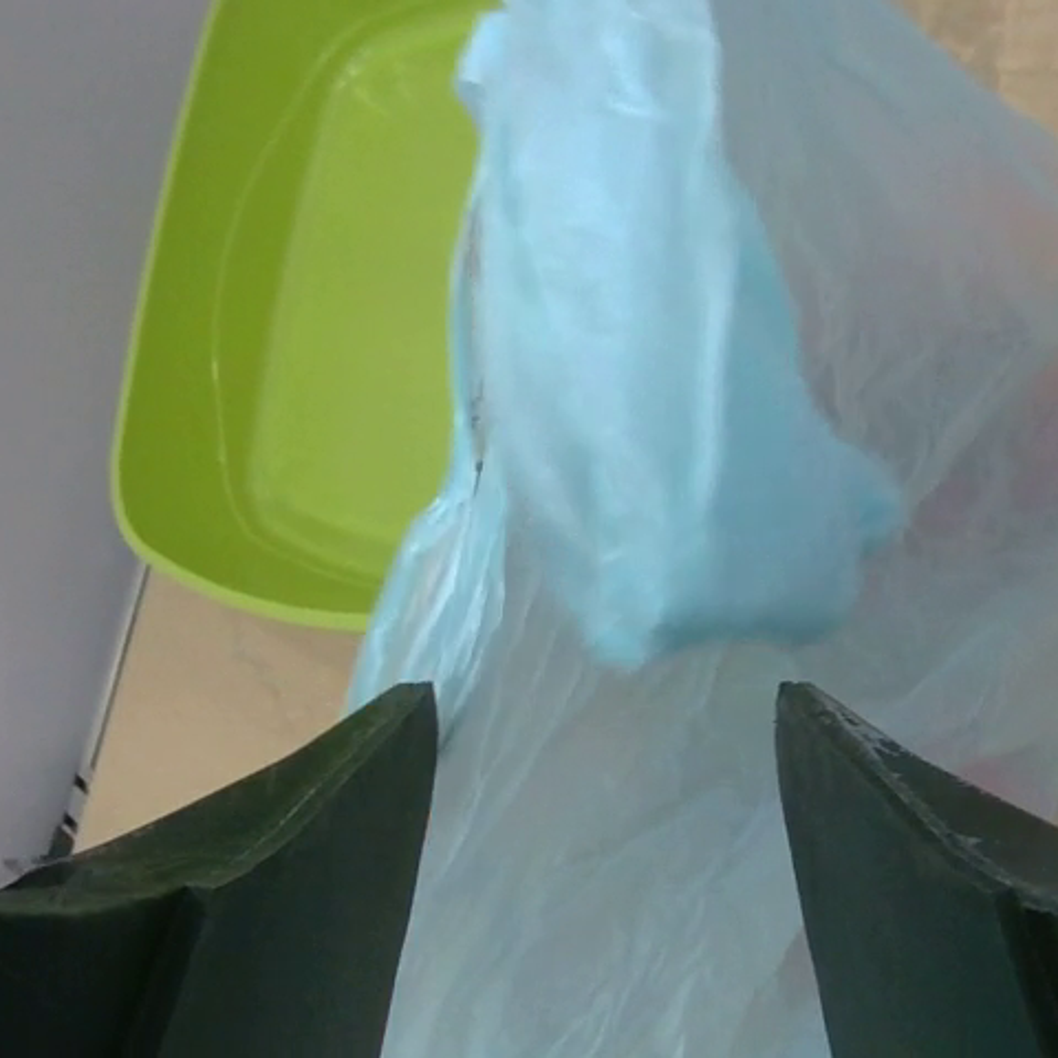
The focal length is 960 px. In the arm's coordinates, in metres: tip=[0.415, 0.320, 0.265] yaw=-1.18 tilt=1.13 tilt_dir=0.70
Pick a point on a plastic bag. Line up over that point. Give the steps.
Plastic bag: at (785, 483)
Going straight down, the gripper lands at: (969, 738)
Error right in the picture ≈ 0.027 m (as if seen from straight overhead; perspective puts the point's pixel left of the landing spot)
Error up in the picture ≈ 0.036 m
Picture right, in the arm's axes = (cos(yaw), sin(yaw)) = (cos(-1.18), sin(-1.18)) = (0.381, -0.925)
Picture up, in the arm's axes = (-sin(yaw), cos(yaw)) = (0.925, 0.381)
Move = error right * picture right + error up * picture up = 0.027 * (0.381, -0.925) + 0.036 * (0.925, 0.381) = (0.044, -0.011) m
Goal = tip + move = (0.415, 0.320) + (0.044, -0.011) = (0.459, 0.309) m
Length of the move = sqrt(0.044^2 + (-0.011)^2) = 0.045 m
Lined up before the move (within 0.02 m)? 0.045 >= 0.02, so no
